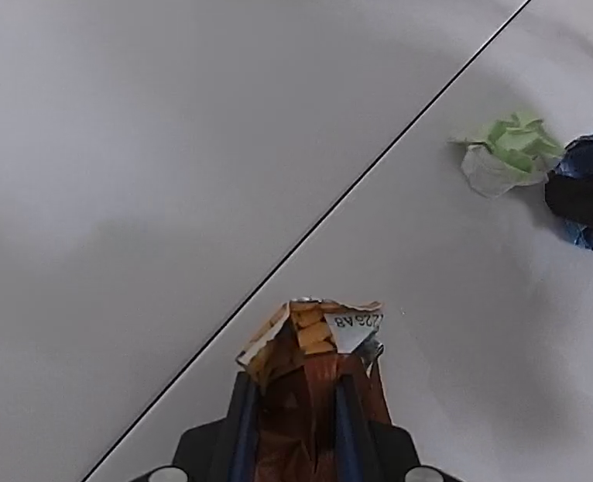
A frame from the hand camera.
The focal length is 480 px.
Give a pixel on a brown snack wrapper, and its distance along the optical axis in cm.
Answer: (x=301, y=333), 11.0 cm
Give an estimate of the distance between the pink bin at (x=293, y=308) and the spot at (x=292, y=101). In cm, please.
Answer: Not found.
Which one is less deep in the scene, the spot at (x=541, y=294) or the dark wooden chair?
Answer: No dark wooden chair in view.
